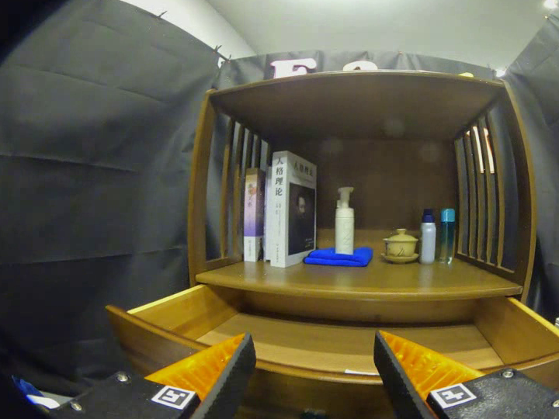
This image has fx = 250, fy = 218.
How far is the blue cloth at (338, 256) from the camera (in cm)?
56.5
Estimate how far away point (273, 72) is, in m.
1.286
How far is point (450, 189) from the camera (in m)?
0.636
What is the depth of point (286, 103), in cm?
46.8
